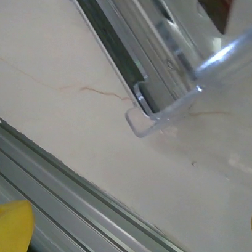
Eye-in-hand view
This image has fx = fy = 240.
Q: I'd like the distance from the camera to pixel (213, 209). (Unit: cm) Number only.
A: 12.6
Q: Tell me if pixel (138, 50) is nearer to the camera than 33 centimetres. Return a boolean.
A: true
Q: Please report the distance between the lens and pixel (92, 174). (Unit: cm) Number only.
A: 17.6
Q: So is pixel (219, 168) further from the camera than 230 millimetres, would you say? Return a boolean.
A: false
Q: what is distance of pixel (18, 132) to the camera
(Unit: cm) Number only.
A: 22.1
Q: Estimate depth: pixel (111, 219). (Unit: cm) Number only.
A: 17.5
